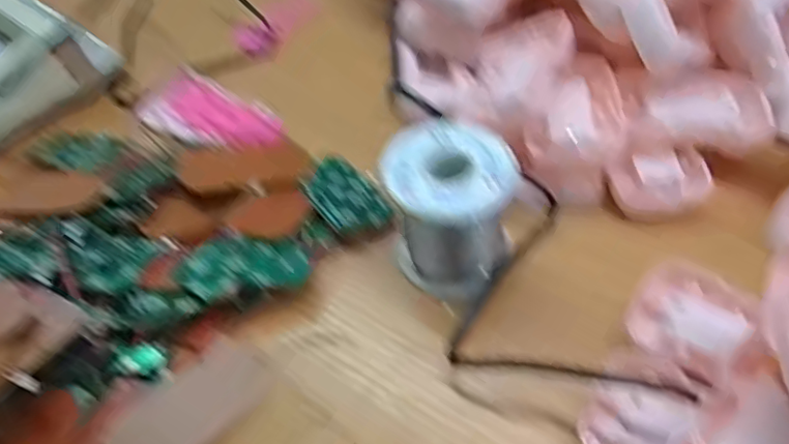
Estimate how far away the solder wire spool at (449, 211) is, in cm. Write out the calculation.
Edge pixels: (449, 120), (449, 301)
Real size: about 9.1 cm
Size in the image = 301 - 120 = 181 px
Focal length: about 600 px
Distance = focal length * real size / size in the image = 600 * 9.1 / 181 = 30.2 cm
